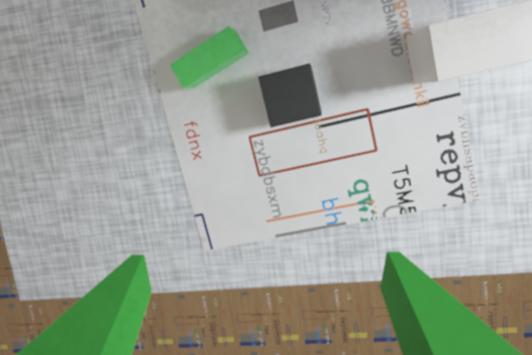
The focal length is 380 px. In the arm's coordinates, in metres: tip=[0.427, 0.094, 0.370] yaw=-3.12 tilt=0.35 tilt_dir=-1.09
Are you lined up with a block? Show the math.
Block: at (209, 58)
Spot straight below the gripper: (308, 142)
Offset right in the image ≈ -0.092 m
Offset up in the image ≈ 0.082 m
Image right, in the arm's axes = (cos(yaw), sin(yaw)) = (cos(-3.12), sin(-3.12)) = (-1.000, -0.022)
Image up, in the arm's axes = (-sin(yaw), cos(yaw)) = (0.022, -1.000)
Move = offset right × image right + offset up × image up = -0.092 × (-1.000, -0.022) + 0.082 × (0.022, -1.000) = (0.094, -0.080) m
Target = tip + move = (0.427, 0.094) + (0.094, -0.080) = (0.521, 0.014) m
Distance to move = √(0.094² + (-0.080)²) = 0.123 m
Lined up (within 0.02 m)? 0.123 ≥ 0.02, so no
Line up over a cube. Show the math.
Cube: at (290, 95)
Spot straight below the gripper: (308, 142)
Offset right in the image ≈ -0.015 m
Offset up in the image ≈ 0.047 m
Image right, in the arm's axes = (cos(yaw), sin(yaw)) = (cos(-3.12), sin(-3.12)) = (-1.000, -0.022)
Image up, in the arm's axes = (-sin(yaw), cos(yaw)) = (0.022, -1.000)
Move = offset right × image right + offset up × image up = -0.015 × (-1.000, -0.022) + 0.047 × (0.022, -1.000) = (0.016, -0.047) m
Target = tip + move = (0.427, 0.094) + (0.016, -0.047) = (0.443, 0.047) m
Distance to move = √(0.016² + (-0.047)²) = 0.050 m
Lined up before the move (within 0.02 m)? 0.050 ≥ 0.02, so no
